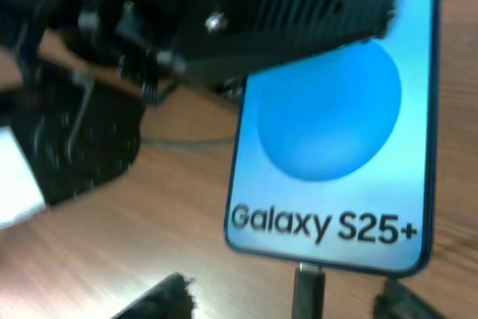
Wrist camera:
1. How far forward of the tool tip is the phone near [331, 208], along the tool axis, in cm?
The phone near [331, 208] is 2 cm ahead.
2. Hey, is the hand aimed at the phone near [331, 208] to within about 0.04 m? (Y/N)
Y
